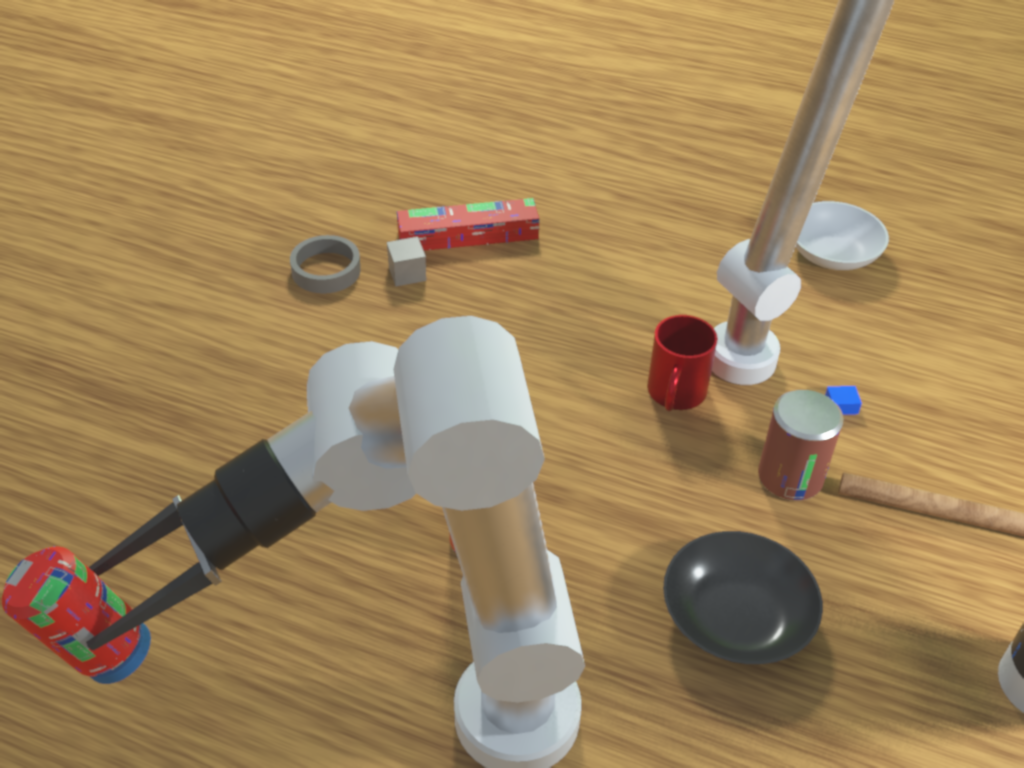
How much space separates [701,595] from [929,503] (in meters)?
0.284

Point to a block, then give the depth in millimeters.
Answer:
(406,261), 1540 millimeters

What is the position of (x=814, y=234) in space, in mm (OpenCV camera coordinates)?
(422, -209, 1648)

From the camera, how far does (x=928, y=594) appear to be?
123.8 cm

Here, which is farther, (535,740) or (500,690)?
(535,740)

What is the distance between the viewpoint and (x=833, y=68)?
3.900 ft

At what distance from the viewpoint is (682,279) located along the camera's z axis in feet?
5.200

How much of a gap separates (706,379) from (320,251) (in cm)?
56.2

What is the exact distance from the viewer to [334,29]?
6.657 feet

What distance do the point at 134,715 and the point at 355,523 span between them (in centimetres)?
29.9

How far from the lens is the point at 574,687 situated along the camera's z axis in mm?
1114

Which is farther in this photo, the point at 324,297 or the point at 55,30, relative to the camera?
the point at 55,30

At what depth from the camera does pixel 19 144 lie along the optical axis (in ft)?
5.820

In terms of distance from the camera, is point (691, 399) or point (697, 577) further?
point (691, 399)

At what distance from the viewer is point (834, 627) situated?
1207 millimetres

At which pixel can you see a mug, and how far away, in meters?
[681, 372], 1.371 meters

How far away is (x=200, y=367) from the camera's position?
4.762 feet

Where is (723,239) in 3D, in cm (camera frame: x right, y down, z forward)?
(29.5, -20.2, 164.6)

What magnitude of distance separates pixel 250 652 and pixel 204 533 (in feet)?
1.079
